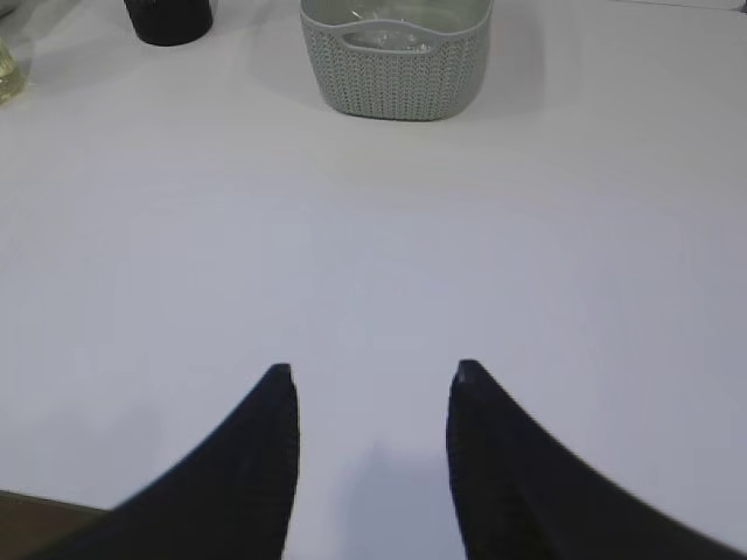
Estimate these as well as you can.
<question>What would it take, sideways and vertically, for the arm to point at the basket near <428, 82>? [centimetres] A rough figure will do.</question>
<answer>5 cm to the right / 1 cm up.</answer>
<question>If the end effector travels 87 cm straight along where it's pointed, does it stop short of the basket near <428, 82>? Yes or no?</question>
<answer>No.</answer>
